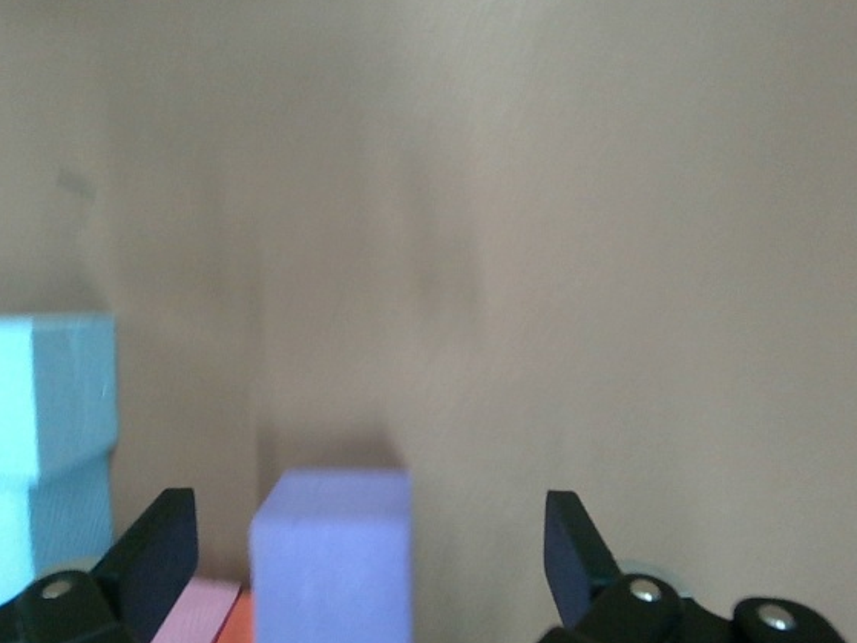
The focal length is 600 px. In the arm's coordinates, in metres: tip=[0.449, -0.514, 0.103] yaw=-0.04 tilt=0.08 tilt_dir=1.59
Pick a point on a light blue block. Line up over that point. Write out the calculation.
Light blue block: pixel (11, 444)
Where the gripper would land: (388, 436)
Gap right in the image ≈ -0.139 m
Gap up in the image ≈ 0.012 m
Image right, in the arm's axes = (cos(yaw), sin(yaw)) = (cos(-0.04), sin(-0.04)) = (0.999, -0.040)
Image up, in the arm's axes = (-sin(yaw), cos(yaw)) = (0.040, 0.999)
Move = gap right · image right + gap up · image up = -0.139 · (0.999, -0.040) + 0.012 · (0.040, 0.999) = (-0.138, 0.018) m
Target = tip + move = (0.449, -0.514) + (-0.138, 0.018) = (0.311, -0.496) m
Distance to move = √((-0.138)² + 0.018²) = 0.139 m
Lined up before the move (within 0.02 m)? 0.139 ≥ 0.02, so no
